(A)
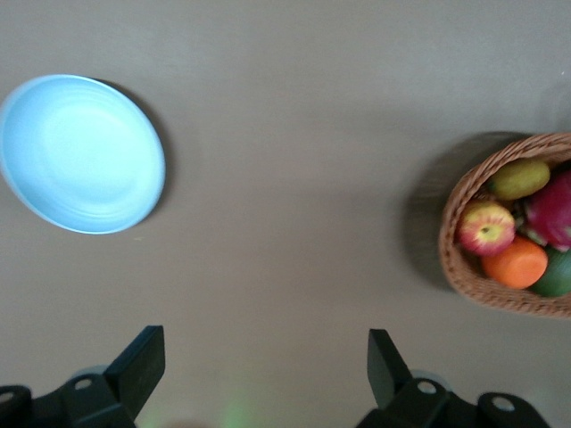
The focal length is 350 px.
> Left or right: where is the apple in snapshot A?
Right
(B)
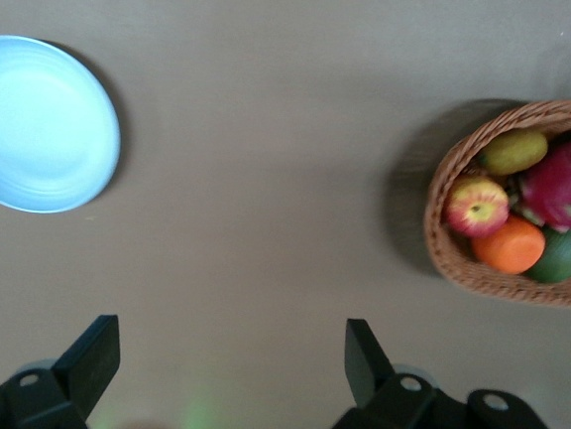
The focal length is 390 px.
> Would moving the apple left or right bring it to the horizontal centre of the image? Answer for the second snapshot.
Left
